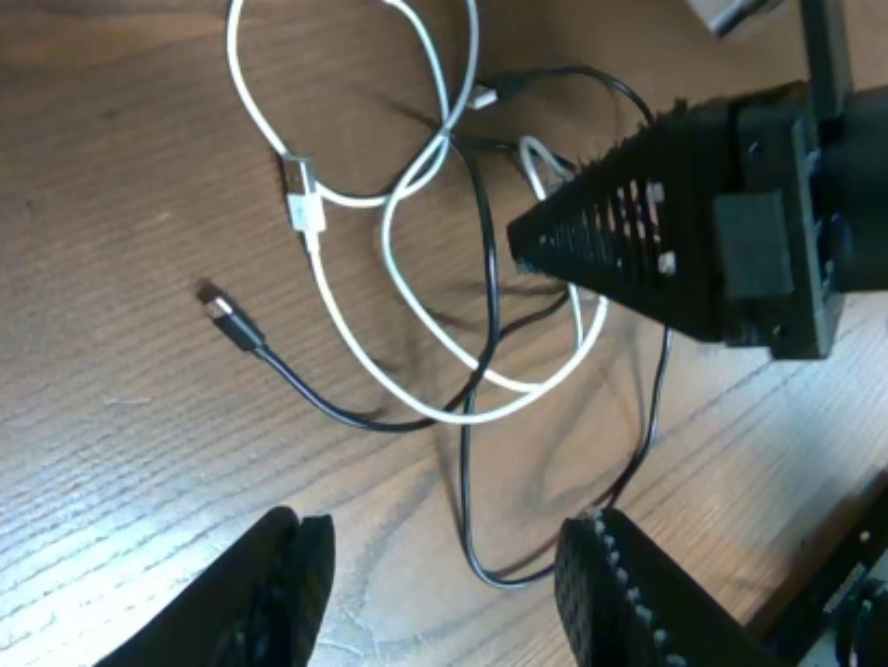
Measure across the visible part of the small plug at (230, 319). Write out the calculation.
Real size ~ 2.9 cm
Edge pixels: (201, 286), (256, 349)
Size in the image = sqrt((256 - 201)**2 + (349 - 286)**2) = 84 px
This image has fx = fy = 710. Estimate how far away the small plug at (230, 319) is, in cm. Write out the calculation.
Distance = focal length * real size / size in the image = 710 * 2.9 / 84 = 24.5 cm
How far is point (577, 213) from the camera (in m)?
0.224
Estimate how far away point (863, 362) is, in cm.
46.3
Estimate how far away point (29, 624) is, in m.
0.208
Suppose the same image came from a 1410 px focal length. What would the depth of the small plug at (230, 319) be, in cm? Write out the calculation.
Distance = focal length * real size / size in the image = 1410 * 2.9 / 84 = 48.7 cm
